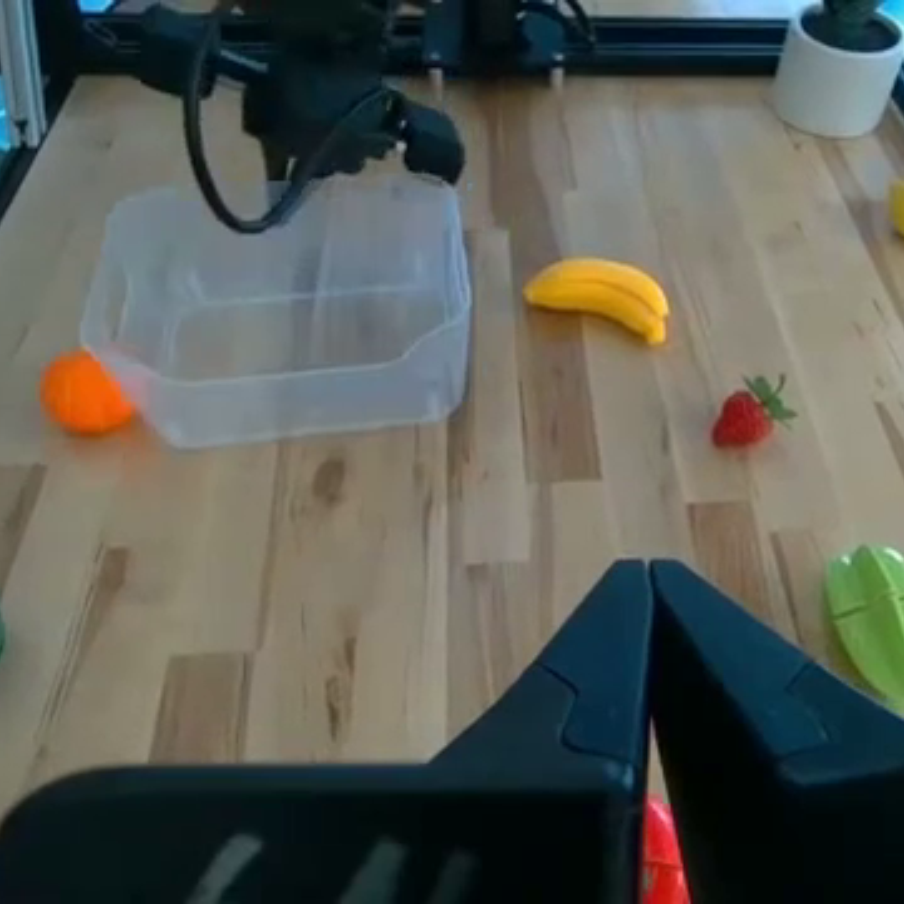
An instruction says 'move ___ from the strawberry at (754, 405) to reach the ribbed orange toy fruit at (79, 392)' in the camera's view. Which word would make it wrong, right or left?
Right
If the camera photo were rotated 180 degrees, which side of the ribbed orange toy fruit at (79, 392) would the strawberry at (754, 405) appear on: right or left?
Left
